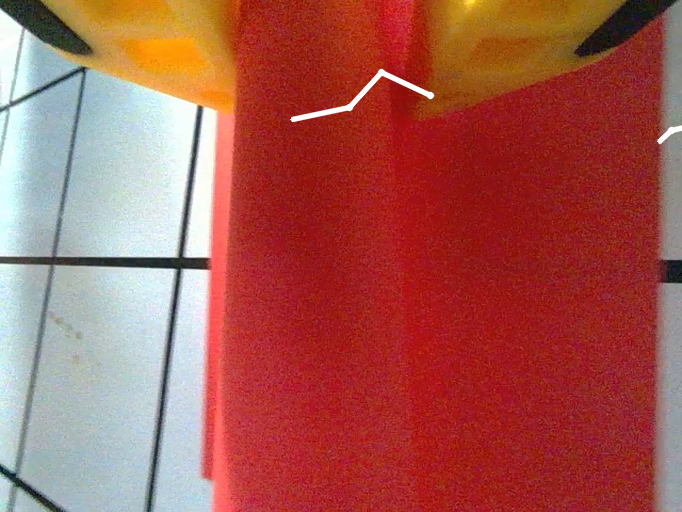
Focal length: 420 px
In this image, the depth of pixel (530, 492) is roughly 8 centimetres.
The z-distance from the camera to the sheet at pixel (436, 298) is 9 centimetres.
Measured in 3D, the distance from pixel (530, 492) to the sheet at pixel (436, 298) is 4 centimetres.
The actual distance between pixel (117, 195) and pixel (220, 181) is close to 7 centimetres.
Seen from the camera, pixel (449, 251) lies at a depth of 9 centimetres.
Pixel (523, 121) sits 9 centimetres from the camera.
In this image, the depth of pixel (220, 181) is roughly 14 centimetres.
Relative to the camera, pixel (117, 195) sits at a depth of 18 centimetres.
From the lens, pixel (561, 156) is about 8 centimetres away.
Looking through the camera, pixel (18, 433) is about 19 centimetres away.
